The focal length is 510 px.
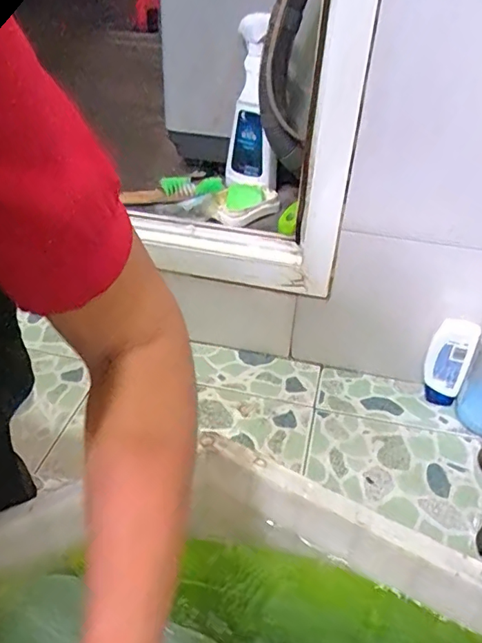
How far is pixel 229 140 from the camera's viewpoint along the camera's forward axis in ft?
2.84

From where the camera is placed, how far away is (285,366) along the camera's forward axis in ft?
2.48

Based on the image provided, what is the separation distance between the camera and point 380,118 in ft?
2.53

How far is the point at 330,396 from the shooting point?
707mm

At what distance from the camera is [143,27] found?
256.0cm

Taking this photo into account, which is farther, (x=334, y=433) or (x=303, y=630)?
(x=334, y=433)

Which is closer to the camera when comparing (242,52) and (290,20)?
(290,20)

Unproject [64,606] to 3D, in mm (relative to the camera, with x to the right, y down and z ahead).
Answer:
(-141, 227, 403)

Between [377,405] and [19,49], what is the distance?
0.59 meters

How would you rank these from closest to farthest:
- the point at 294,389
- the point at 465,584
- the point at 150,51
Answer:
the point at 465,584, the point at 294,389, the point at 150,51

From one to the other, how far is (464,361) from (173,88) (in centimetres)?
63.2

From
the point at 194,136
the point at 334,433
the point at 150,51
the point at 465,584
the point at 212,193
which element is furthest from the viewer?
the point at 150,51

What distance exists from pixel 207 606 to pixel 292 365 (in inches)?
15.64

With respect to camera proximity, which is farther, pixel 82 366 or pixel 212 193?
pixel 212 193

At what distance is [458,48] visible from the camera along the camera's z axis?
497mm

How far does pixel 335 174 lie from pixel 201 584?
1.482ft

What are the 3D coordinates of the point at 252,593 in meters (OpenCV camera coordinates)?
(0.009, 0.228, 0.426)

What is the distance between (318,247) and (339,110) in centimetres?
16.6

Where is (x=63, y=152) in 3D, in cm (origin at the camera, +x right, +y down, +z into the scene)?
(-8.4, -7.9, 24.0)

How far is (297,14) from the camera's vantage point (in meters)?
0.64

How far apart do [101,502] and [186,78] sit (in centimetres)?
75.5

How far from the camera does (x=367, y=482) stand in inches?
23.44

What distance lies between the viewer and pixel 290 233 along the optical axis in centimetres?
72.7
